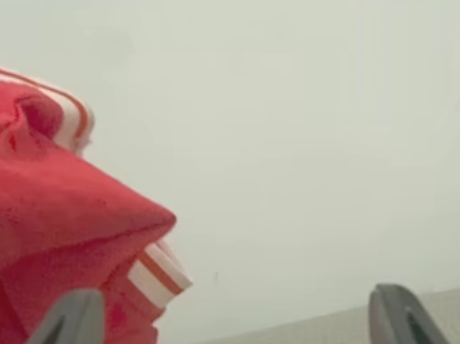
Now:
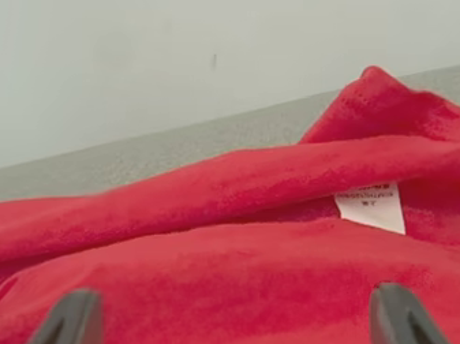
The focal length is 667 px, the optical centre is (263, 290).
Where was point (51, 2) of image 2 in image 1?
hidden
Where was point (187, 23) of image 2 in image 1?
[195, 248]
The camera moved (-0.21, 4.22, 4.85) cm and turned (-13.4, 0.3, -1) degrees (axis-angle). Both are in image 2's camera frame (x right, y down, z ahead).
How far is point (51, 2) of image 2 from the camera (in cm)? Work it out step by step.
Same point in image 1: hidden, so can't triangulate
Estimated depth ≈ 59.9 cm
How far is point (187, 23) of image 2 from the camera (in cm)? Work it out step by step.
Same point in image 1: (195, 248)
Lens distortion: small
Without the rotation = (195, 248) rotated by (13.4, -0.3, 1) degrees = (191, 85)
Parallax in y = 85 − 23 = 62 px
Pixels from centre = 85 − 290 = -205 px
Depth = (focal length × move down − pixels from centre × move ahead) / parallax = (667 × 4.22 − (-205) × 4.85) / 62 = (2814.74 − (-994.25)) / 62 = 3808.99 / 62 = 61.4 cm
